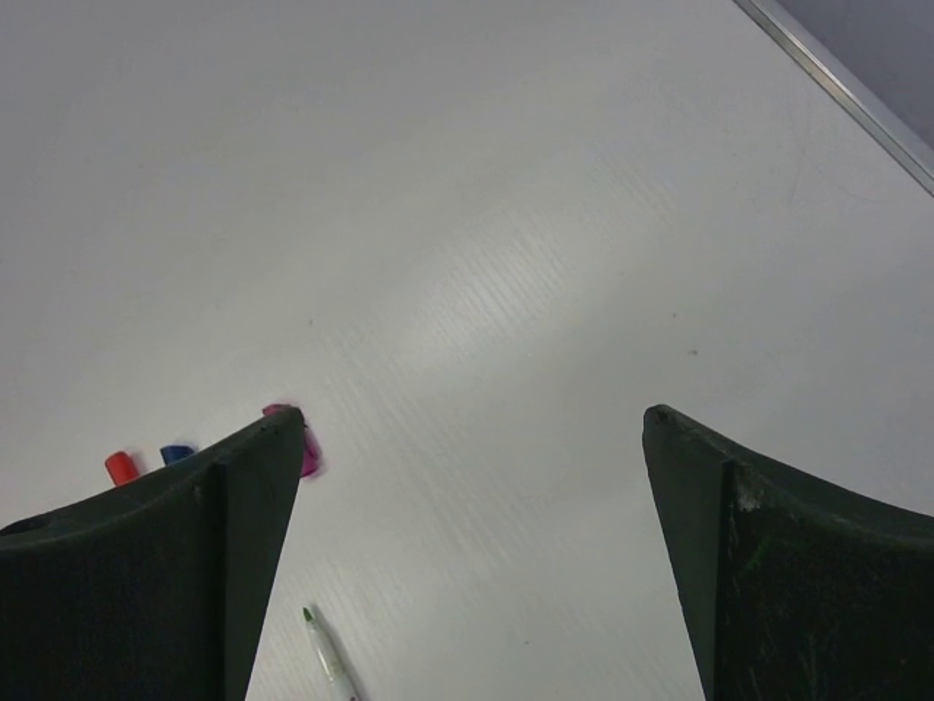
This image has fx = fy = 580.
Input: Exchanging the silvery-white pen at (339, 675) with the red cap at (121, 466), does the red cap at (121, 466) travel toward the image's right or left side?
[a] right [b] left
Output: [a] right
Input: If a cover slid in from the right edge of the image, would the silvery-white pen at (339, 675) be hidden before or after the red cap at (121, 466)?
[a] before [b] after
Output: [a] before
